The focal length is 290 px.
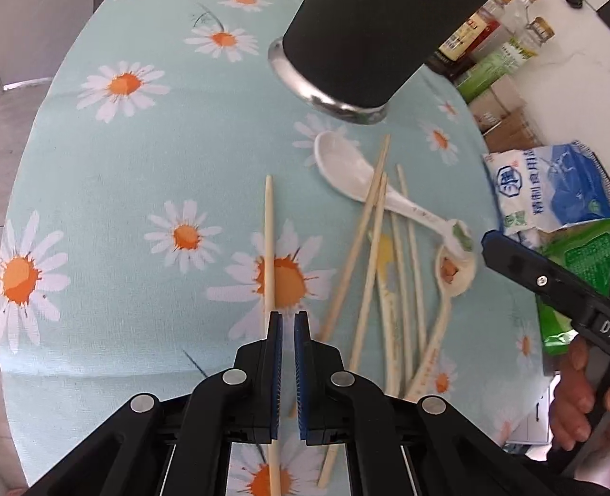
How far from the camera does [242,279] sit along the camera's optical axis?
0.14 meters

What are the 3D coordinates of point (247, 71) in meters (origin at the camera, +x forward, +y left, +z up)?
(0.190, 0.042, 0.133)

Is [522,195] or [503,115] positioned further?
[503,115]

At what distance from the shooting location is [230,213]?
14.9cm

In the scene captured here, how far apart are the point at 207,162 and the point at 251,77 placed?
0.09 metres

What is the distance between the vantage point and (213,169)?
152mm

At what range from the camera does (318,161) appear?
0.585 feet

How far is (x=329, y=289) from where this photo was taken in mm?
160

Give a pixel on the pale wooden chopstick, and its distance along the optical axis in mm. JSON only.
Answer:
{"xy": [270, 235], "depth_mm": 153}

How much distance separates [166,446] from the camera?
0.193 feet

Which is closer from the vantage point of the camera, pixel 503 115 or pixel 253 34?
pixel 253 34

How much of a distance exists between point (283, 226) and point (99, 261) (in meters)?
0.10

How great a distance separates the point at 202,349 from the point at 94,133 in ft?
0.44

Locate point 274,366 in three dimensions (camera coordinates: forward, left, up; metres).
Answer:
(0.086, 0.009, -0.037)

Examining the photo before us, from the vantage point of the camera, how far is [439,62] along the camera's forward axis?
0.35m

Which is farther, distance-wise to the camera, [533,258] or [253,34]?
[253,34]

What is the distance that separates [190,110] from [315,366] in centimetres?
15.9

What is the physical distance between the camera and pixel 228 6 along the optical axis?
216 millimetres
